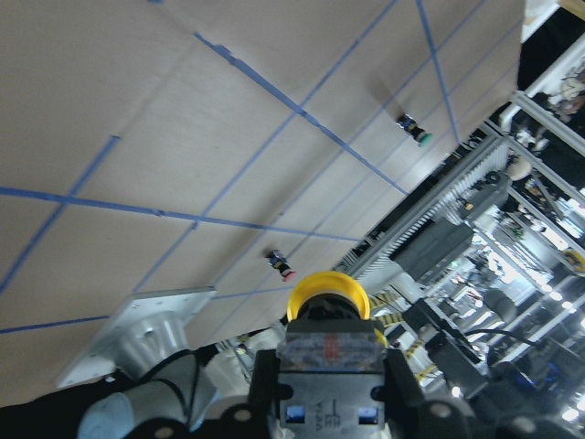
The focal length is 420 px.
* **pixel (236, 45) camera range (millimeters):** 474
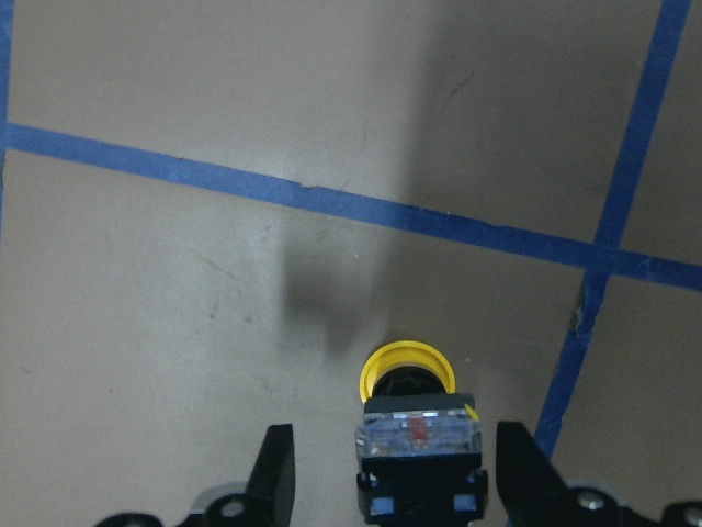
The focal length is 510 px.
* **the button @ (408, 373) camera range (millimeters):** 187
